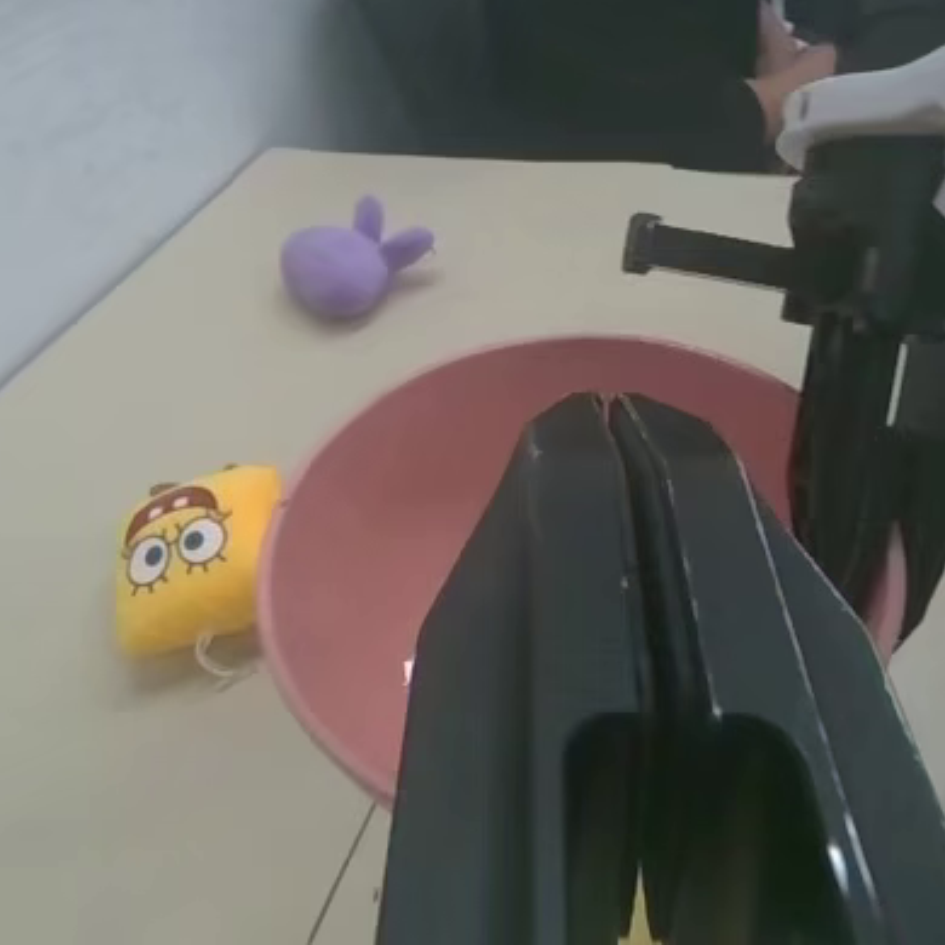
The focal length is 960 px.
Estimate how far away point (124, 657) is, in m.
0.400
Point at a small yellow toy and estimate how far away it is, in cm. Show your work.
Position in the image: (190, 551)
Edges: (199, 480), (199, 640)
Size in the image = 640 - 480 = 160 px
Real size: about 6.8 cm
Depth = focal length * real size / size in the image = 960 * 6.8 / 160 = 40.8 cm
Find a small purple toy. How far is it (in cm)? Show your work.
Position in the image: (335, 267)
Edges: (325, 227), (388, 290)
Size in the image = sqrt((388 - 325)^2 + (290 - 227)^2) = 89 px
Real size: about 5.7 cm
Depth = focal length * real size / size in the image = 960 * 5.7 / 89 = 61.5 cm
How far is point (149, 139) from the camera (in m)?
0.710
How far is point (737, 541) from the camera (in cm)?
6.8
